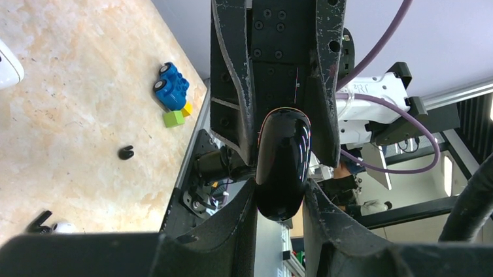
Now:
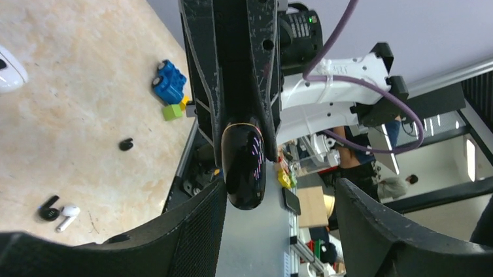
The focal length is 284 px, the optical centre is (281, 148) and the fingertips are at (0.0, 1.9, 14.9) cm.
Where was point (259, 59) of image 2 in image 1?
[325, 58]
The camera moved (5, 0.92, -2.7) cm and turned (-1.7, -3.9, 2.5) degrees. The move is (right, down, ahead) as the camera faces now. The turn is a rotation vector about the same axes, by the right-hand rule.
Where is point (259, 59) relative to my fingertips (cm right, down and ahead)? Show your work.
Match in image 1: (325, 58)
Lens distortion: small
With the camera's turn undone = (325, 58) rotated by (1.7, 3.9, -2.5) degrees = (341, 45)
Shift in x = 341 - 259 = 82 px
Pixels from centre = 341 - 281 = 60 px
Depth = (focal length * move right - pixels from centre * move ahead) / shift = (284 * 5 - 60 * (-2.7)) / 82 = (1420 - (-162)) / 82 = 1582 / 82 = 19.3 cm
Right of the camera = (x - centre x) * depth / focal length = (259 - 281) * 19.3 / 284 = -1.5 cm
Down from the camera = (y - centre y) * depth / focal length = (59 - 148) * 19.3 / 284 = -6.0 cm
Offset = (right, down, depth) - fingertips = (-1.5, -6.0, 19.3) - (0.0, 1.9, 14.9) = (-1.5, -7.9, 4.4) cm
Between the fingers? no
